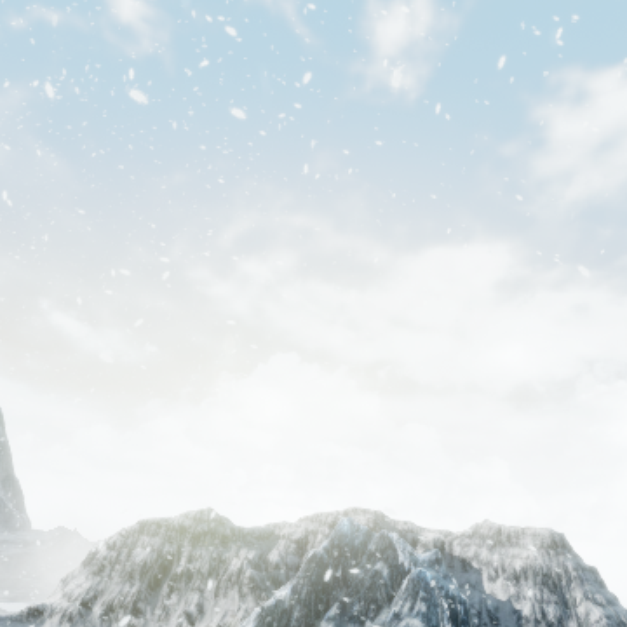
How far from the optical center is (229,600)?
1722cm

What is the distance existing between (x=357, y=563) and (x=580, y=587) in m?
6.87

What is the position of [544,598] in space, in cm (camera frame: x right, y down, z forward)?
(700, 871, 1569)

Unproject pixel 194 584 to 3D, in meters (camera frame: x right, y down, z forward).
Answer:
(-4.09, 9.42, 17.78)

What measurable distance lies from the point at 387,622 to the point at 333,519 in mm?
7533

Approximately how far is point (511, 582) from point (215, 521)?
10.7 meters

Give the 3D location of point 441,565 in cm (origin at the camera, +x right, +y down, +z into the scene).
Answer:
(422, 839, 1721)

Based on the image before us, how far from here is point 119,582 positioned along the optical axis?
17.6m

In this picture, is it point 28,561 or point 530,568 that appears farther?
point 28,561

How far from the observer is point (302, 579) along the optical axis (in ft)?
51.8

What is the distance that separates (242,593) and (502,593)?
8.43 metres

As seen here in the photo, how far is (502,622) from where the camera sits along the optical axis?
15.3m

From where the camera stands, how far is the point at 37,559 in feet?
135

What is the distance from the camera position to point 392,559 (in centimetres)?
1675

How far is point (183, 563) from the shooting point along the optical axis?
18.4m

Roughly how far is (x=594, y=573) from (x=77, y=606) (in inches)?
658

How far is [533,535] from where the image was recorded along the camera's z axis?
59.2 ft

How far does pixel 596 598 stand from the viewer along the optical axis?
15771 mm

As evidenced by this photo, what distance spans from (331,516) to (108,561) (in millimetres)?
8682
